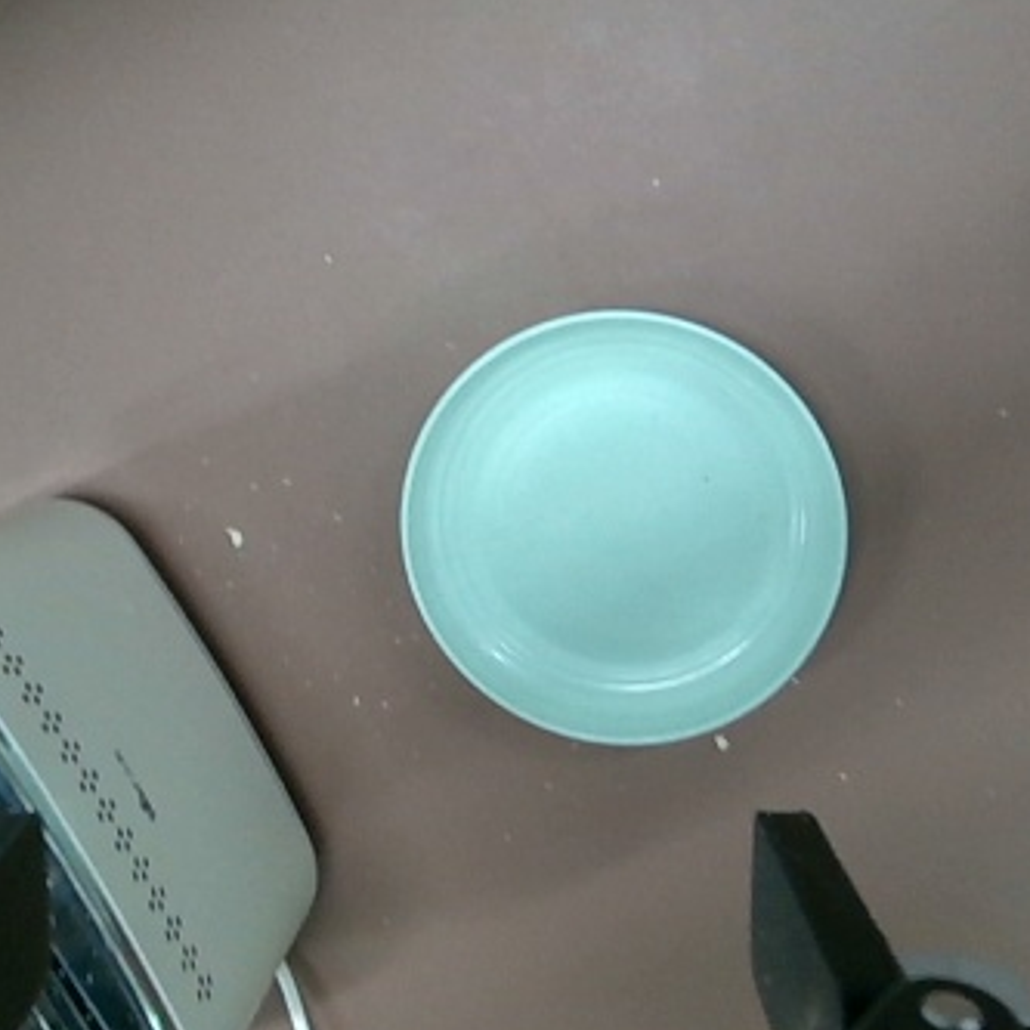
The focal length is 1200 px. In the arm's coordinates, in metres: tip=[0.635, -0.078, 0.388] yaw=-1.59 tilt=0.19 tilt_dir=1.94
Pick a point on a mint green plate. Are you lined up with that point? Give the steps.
Mint green plate: pixel (626, 508)
Going straight down, the gripper lands at: (606, 385)
Gap right in the picture ≈ 0.008 m
Gap up in the picture ≈ -0.058 m
Picture right, in the arm's axes = (cos(yaw), sin(yaw)) = (cos(-1.59), sin(-1.59)) = (-0.019, -1.000)
Picture up, in the arm's axes = (-sin(yaw), cos(yaw)) = (1.000, -0.019)
Move = gap right * picture right + gap up * picture up = 0.008 * (-0.019, -1.000) + (-0.058) * (1.000, -0.019) = (-0.058, -0.007) m
Goal = tip + move = (0.635, -0.078) + (-0.058, -0.007) = (0.577, -0.085) m
Distance to move = sqrt((-0.058)^2 + (-0.007)^2) = 0.058 m
Lined up (within 0.02 m)? 0.058 >= 0.02, so no
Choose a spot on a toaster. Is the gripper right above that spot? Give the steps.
Toaster: pixel (13, 666)
Going straight down, the gripper lands at: (606, 385)
Gap right in the picture ≈ -0.215 m
Gap up in the picture ≈ -0.088 m
Picture right, in the arm's axes = (cos(yaw), sin(yaw)) = (cos(-1.59), sin(-1.59)) = (-0.019, -1.000)
Picture up, in the arm's axes = (-sin(yaw), cos(yaw)) = (1.000, -0.019)
Move = gap right * picture right + gap up * picture up = -0.215 * (-0.019, -1.000) + (-0.088) * (1.000, -0.019) = (-0.084, 0.217) m
Goal = tip + move = (0.635, -0.078) + (-0.084, 0.217) = (0.551, 0.139) m
Distance to move = sqrt((-0.084)^2 + 0.217^2) = 0.233 m
Lined up (within 0.02 m)? 0.233 >= 0.02, so no
